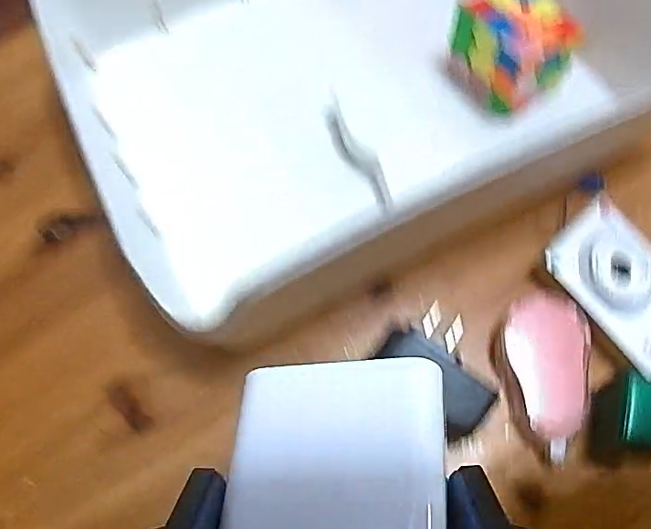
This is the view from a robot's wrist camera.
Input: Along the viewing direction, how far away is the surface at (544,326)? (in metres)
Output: 0.248 meters.
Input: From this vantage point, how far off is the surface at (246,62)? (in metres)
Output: 0.328 meters.
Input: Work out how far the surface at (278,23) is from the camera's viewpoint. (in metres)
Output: 0.341 meters.
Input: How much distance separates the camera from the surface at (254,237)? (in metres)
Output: 0.281 meters.
